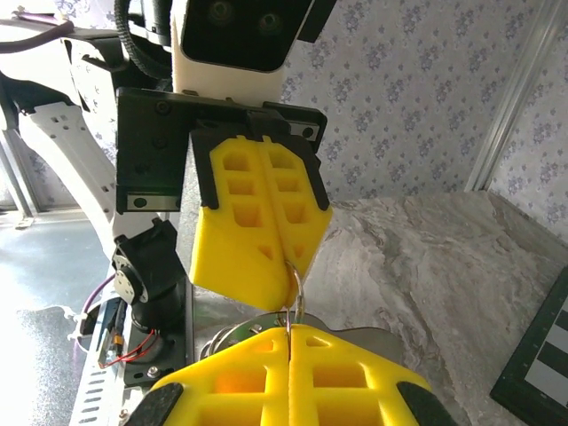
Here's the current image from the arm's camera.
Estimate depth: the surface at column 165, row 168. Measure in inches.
~6.2 in
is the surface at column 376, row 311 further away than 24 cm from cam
yes
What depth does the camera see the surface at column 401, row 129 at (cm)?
~76.7 cm
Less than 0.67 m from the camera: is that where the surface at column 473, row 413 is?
yes
